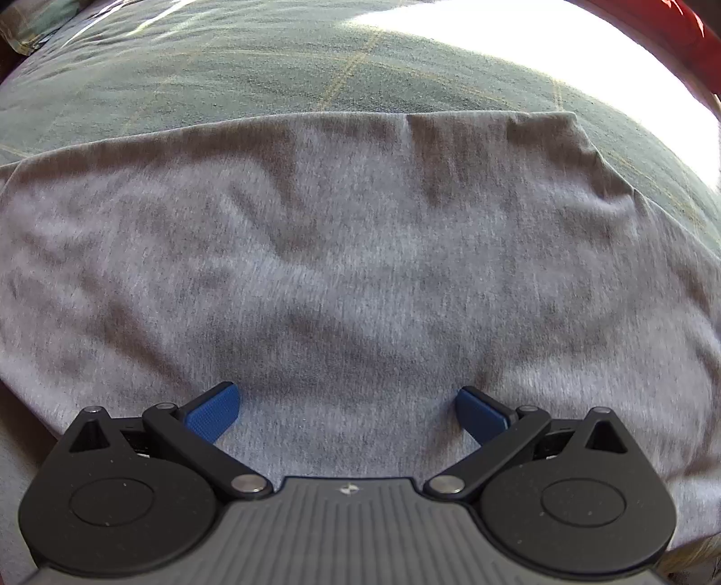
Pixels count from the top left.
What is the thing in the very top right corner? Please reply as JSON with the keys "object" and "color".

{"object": "fabric item", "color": "red"}

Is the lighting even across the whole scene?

No, a patch of bright sunlight at the upper right is washed out while the rest is in softer light.

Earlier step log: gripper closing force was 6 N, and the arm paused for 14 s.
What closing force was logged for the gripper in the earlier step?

The logged gripper closing force was 6 N.

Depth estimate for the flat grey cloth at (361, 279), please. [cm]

Approx. 15.5 centimeters.

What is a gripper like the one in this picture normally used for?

It is normally used for grasping and moving objects.

